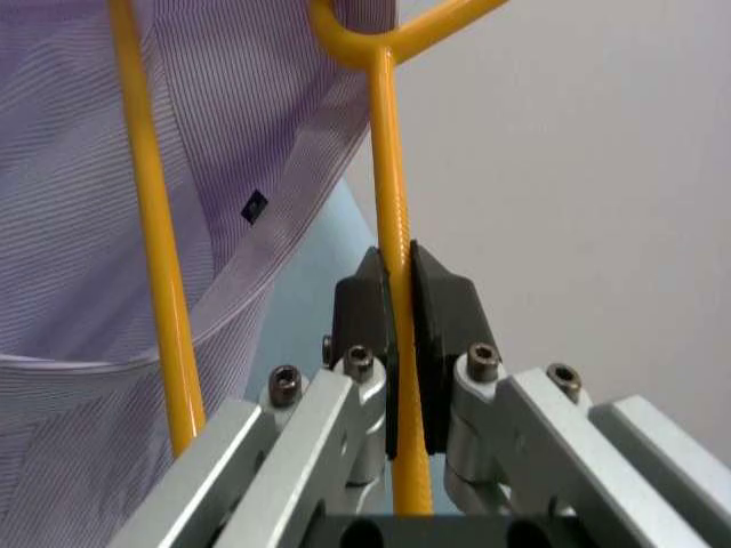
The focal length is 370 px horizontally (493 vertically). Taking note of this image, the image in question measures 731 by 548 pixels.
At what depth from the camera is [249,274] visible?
0.172m

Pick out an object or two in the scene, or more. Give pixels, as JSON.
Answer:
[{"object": "yellow hanger", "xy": [385, 147]}]

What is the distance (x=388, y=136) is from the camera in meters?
0.146

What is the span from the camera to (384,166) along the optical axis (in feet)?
0.468

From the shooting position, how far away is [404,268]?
13.4 cm

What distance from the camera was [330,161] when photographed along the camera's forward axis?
0.578 ft

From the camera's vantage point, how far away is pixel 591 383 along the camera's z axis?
536 mm
